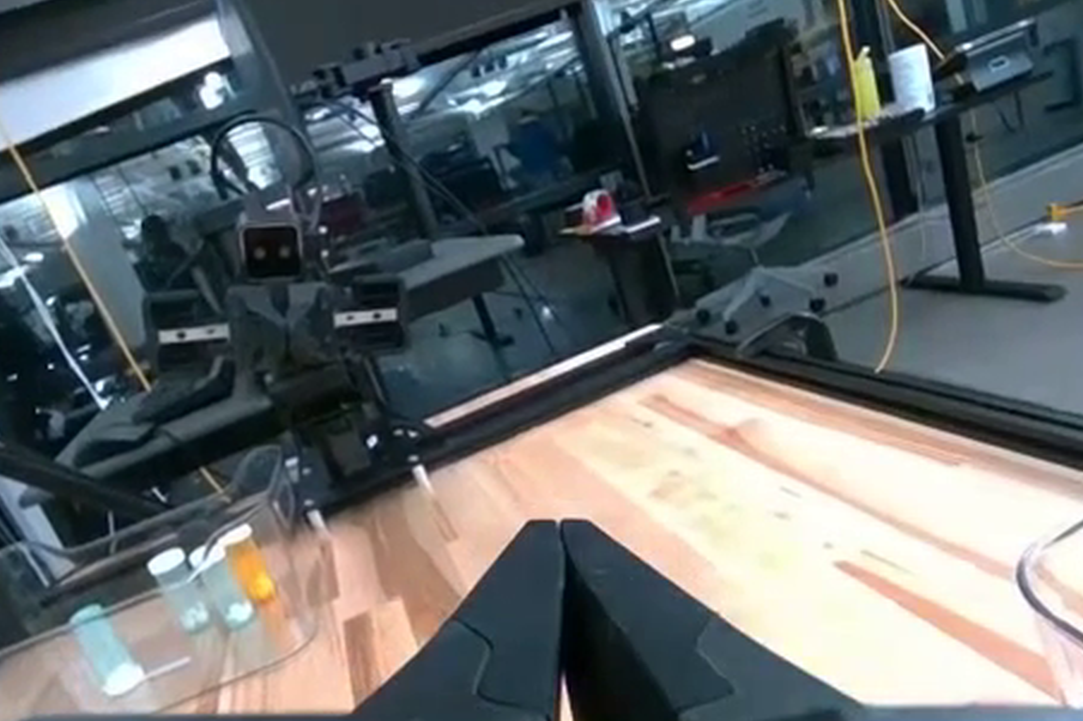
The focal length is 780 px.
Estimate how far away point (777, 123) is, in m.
2.42
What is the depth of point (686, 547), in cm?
48.3
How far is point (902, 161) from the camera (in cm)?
416.9
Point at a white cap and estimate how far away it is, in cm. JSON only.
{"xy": [171, 559], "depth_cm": 59.5}
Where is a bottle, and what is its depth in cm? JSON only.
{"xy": [245, 556], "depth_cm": 60.4}
